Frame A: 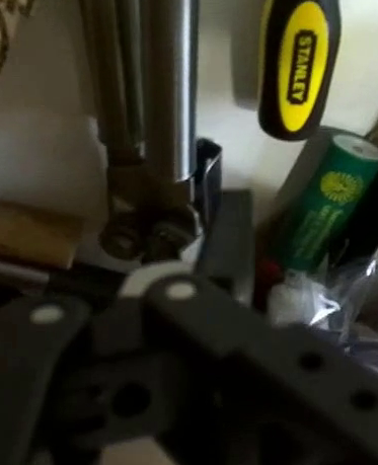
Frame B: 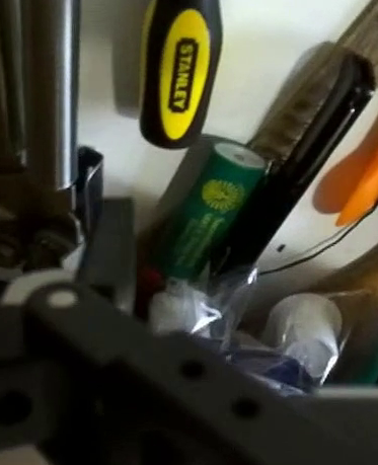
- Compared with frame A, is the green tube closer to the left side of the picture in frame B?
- yes
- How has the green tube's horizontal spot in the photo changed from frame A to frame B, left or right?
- left
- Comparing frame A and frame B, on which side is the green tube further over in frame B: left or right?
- left
